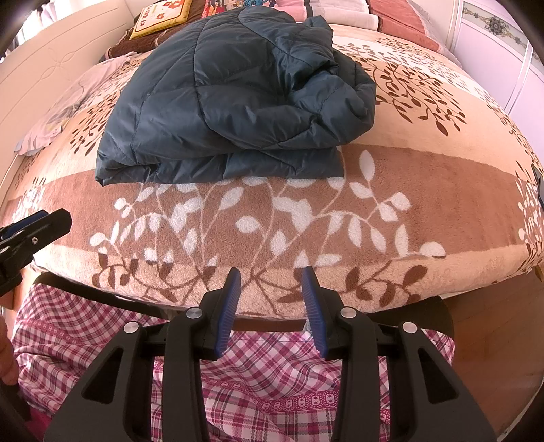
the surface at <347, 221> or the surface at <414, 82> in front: the surface at <347, 221>
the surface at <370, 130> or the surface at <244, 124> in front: the surface at <244, 124>
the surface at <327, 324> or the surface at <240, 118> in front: the surface at <327, 324>
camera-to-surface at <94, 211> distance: 216mm
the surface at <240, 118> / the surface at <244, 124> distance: 5mm
